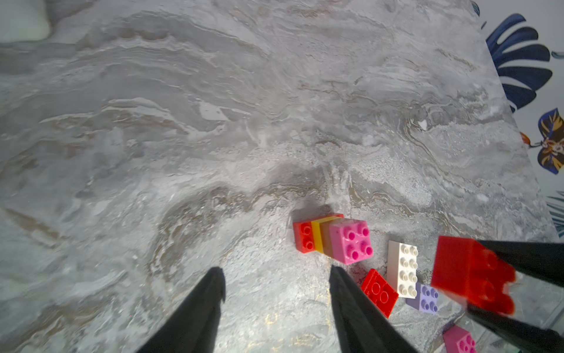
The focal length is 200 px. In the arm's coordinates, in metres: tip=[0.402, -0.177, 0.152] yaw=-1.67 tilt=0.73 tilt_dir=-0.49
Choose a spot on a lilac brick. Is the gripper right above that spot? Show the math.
Lilac brick: at (424, 302)
Spot straight below the gripper: (238, 239)
Error right in the image ≈ 0.250 m
Error up in the image ≈ -0.087 m
Image right, in the arm's axes = (cos(yaw), sin(yaw)) = (cos(-1.67), sin(-1.67)) = (-0.099, -0.995)
Image up, in the arm's axes = (-sin(yaw), cos(yaw)) = (0.995, -0.099)
Move = error right · image right + error up · image up = 0.250 · (-0.099, -0.995) + (-0.087) · (0.995, -0.099) = (-0.111, -0.240) m
Target = tip + move = (0.402, -0.177) + (-0.111, -0.240) = (0.291, -0.417) m
Distance to move = √((-0.111)² + (-0.240)²) = 0.264 m
Lined up (within 0.02 m)? 0.264 ≥ 0.02, so no
